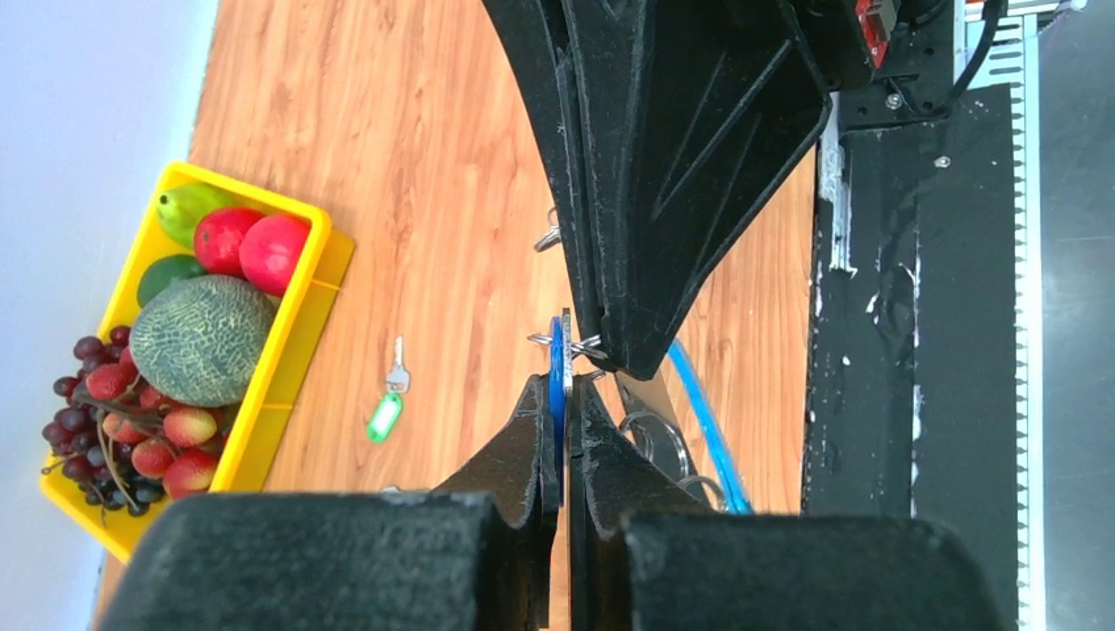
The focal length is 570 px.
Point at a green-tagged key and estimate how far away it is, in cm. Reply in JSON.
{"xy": [388, 408], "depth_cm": 51.3}
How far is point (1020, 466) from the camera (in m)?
0.338
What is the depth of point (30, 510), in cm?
58.1
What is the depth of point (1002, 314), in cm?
35.4
